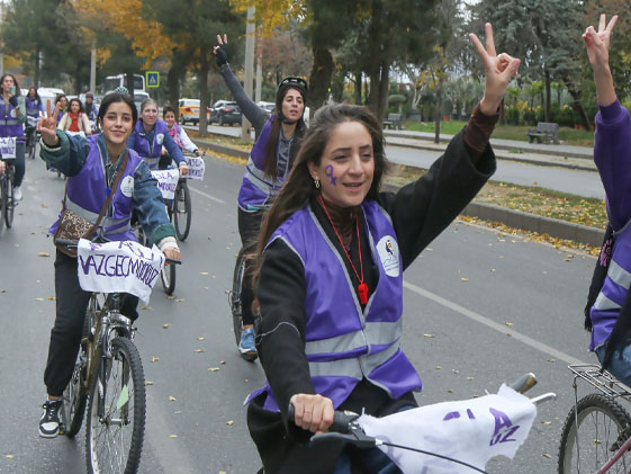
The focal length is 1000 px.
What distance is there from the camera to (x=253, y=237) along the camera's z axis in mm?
6919

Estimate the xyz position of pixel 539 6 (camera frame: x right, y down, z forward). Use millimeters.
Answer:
(11639, -11996, 51488)

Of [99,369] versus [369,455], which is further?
[99,369]

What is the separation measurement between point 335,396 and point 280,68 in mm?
71030

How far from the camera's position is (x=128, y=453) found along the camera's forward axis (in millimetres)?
4386

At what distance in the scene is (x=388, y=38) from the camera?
24.9 m

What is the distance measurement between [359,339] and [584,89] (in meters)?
49.0

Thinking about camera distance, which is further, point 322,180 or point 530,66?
point 530,66

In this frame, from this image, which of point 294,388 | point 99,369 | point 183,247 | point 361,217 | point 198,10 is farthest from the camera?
point 198,10

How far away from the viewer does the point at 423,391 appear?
6.21 m

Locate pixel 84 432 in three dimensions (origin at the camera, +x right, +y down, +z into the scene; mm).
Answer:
(-1172, 995, 5195)

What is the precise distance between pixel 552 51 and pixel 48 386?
49.7 m

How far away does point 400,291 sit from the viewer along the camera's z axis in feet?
9.08

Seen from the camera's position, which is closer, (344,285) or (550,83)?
(344,285)

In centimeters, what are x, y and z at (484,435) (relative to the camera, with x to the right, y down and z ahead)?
(39, 45, 229)

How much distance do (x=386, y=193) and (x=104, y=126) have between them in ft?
8.24

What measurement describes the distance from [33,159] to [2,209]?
14750mm

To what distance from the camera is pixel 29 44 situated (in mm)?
75456

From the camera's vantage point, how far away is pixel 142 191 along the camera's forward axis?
5.30 metres

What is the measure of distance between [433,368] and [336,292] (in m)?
4.31

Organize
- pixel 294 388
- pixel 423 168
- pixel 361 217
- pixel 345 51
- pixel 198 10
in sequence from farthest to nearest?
pixel 345 51
pixel 198 10
pixel 423 168
pixel 361 217
pixel 294 388

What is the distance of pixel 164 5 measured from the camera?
3865 cm

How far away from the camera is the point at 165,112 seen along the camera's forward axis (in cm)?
1433
